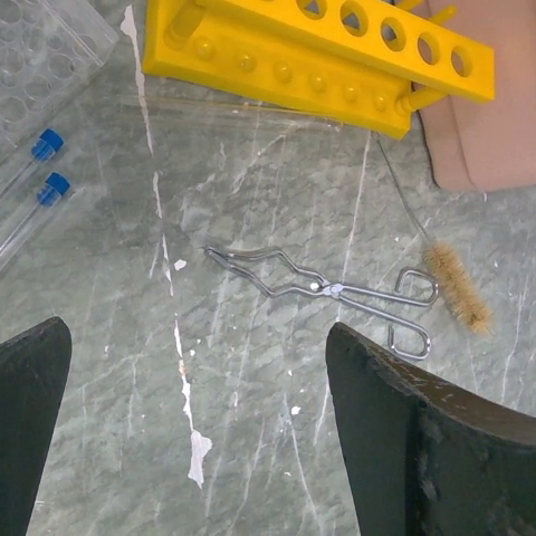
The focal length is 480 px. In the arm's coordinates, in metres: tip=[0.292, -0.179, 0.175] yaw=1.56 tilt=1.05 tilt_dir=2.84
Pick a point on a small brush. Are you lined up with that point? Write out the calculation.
Small brush: at (469, 307)
Where the gripper would land if lowered straight down: (85, 321)
Error right in the picture ≈ 0.328 m
Error up in the picture ≈ 0.015 m
Picture right, in the arm's axes = (cos(yaw), sin(yaw)) = (cos(1.56), sin(1.56)) = (0.011, 1.000)
Picture up, in the arm's axes = (-sin(yaw), cos(yaw)) = (-1.000, 0.011)
Move = error right * picture right + error up * picture up = 0.328 * (0.011, 1.000) + 0.015 * (-1.000, 0.011) = (-0.011, 0.328) m
Target = tip + move = (0.292, -0.179) + (-0.011, 0.328) = (0.281, 0.149) m
Length of the move = sqrt((-0.011)^2 + 0.328^2) = 0.328 m
Lined up (within 0.02 m)? 0.328 >= 0.02, so no
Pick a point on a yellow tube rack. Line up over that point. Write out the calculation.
Yellow tube rack: at (275, 55)
Where the gripper would land if lowered straight down: (85, 321)
Error right in the picture ≈ 0.125 m
Error up in the picture ≈ 0.194 m
Picture right, in the arm's axes = (cos(yaw), sin(yaw)) = (cos(1.56), sin(1.56)) = (0.011, 1.000)
Picture up, in the arm's axes = (-sin(yaw), cos(yaw)) = (-1.000, 0.011)
Move = error right * picture right + error up * picture up = 0.125 * (0.011, 1.000) + 0.194 * (-1.000, 0.011) = (-0.193, 0.127) m
Target = tip + move = (0.292, -0.179) + (-0.193, 0.127) = (0.099, -0.052) m
Length of the move = sqrt((-0.193)^2 + 0.127^2) = 0.231 m
Already lined up (within 0.02 m)? 0.231 >= 0.02, so no
